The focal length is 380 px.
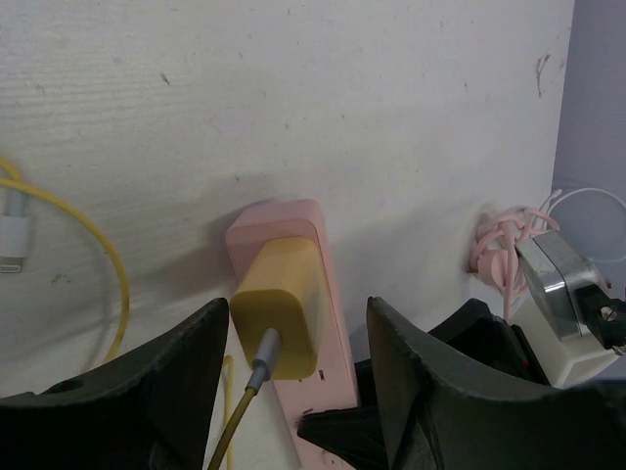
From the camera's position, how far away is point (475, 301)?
232 millimetres

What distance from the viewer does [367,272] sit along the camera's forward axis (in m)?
0.28

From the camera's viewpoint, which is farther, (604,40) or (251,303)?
(604,40)

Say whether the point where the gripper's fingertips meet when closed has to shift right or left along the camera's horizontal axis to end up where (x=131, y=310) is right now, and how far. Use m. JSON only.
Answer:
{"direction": "left", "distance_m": 0.074}

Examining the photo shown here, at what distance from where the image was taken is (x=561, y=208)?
1.908ft

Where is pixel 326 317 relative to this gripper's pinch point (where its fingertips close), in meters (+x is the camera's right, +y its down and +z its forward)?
(0.011, 0.012, 0.027)

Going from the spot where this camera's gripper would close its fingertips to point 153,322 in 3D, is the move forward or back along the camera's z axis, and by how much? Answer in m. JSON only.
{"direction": "forward", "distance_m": 0.025}

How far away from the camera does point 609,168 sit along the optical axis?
1.733 feet

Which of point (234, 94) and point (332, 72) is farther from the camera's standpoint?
point (332, 72)

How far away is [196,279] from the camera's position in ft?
0.60

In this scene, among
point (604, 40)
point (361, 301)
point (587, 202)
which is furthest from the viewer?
point (587, 202)

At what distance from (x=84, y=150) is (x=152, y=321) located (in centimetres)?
7.8

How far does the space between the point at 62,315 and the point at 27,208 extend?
0.04 meters

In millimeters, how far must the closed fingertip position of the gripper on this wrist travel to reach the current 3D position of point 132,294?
74

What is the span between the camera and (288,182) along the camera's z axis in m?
0.21

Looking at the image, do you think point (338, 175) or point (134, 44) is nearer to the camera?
point (134, 44)

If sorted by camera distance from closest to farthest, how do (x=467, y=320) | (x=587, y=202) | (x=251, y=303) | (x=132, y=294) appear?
(x=251, y=303)
(x=132, y=294)
(x=467, y=320)
(x=587, y=202)

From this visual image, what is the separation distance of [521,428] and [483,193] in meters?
0.37

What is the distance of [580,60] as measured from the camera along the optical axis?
51.5 cm

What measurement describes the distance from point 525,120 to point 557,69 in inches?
3.98

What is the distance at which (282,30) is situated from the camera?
18.8 cm

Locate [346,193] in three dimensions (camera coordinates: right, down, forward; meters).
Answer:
(0.017, -0.029, 0.244)

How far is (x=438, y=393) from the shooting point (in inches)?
2.51

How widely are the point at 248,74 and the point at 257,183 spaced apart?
52 millimetres

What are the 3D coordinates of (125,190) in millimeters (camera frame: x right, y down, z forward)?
(-79, -19, 154)

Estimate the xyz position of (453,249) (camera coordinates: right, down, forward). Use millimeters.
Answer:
(127, 10, 362)

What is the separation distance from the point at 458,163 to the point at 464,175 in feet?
0.06
